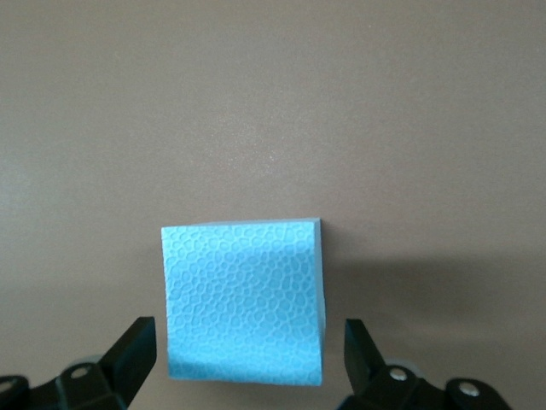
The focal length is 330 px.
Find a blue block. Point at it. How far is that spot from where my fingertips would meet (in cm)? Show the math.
Where the fingertips would meet: pixel (253, 326), depth ≈ 16.4 cm
Blue block: pixel (247, 319), depth ≈ 12.2 cm
Forward = object depth - fingertip depth = 12.2 - 16.4 = -4.2 cm
Right of the fingertips ≈ 0.1 cm
Down from the fingertips ≈ -1.8 cm
Straight-line distance = sqrt(forward^2 + right^2 + down^2) = sqrt((-4.2)^2 + 0.1^2 + (-1.8)^2) = 4.6 cm
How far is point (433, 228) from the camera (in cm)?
17.0
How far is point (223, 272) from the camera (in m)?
0.125
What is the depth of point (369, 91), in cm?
17.6
